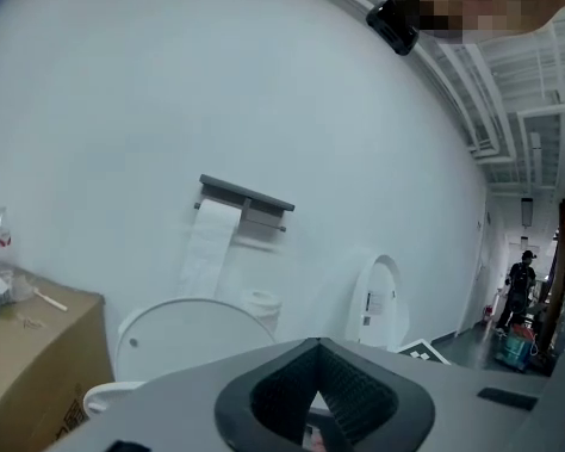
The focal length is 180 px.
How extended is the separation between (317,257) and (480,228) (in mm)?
2510

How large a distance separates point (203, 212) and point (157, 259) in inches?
8.80

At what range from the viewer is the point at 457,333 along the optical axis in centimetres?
134.3

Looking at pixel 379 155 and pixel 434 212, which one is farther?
pixel 434 212

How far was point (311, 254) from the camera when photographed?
694mm

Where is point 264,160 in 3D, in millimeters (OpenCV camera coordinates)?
(-68, -229, 629)

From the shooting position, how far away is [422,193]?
0.95 meters

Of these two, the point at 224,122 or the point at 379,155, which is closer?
the point at 224,122

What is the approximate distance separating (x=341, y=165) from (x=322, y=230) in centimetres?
29.7

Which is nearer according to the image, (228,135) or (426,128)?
(228,135)

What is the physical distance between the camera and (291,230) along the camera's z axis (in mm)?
666

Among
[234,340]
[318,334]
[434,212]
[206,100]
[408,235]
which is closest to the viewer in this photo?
[234,340]

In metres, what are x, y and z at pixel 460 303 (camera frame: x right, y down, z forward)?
(2.005, 0.854, 1.318)

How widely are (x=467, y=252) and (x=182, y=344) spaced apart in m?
2.39

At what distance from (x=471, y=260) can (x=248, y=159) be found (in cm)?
248.7

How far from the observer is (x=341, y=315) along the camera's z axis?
29.28 inches

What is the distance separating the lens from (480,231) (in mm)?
1489

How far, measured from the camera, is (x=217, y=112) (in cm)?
57.3

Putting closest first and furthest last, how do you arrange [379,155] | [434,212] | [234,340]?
[234,340]
[379,155]
[434,212]

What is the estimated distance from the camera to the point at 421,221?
94.5 cm

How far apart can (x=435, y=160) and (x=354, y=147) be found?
0.83m

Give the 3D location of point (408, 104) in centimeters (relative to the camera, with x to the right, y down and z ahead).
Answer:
(77.8, -83.9, 90.6)

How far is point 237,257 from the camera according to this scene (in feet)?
1.98
